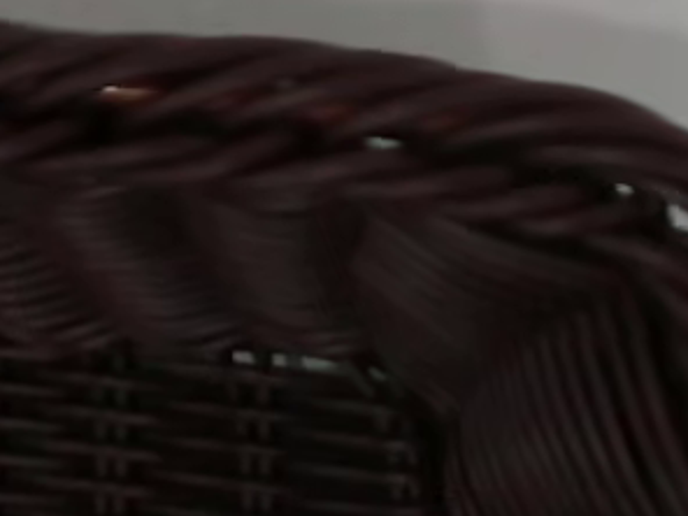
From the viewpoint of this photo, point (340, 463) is 24.5 cm away.
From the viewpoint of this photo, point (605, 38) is 24.3 cm away.
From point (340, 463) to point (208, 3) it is 8.2 cm.
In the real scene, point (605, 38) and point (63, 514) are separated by 12.4 cm, point to point.
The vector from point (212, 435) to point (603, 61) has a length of 9.3 cm.
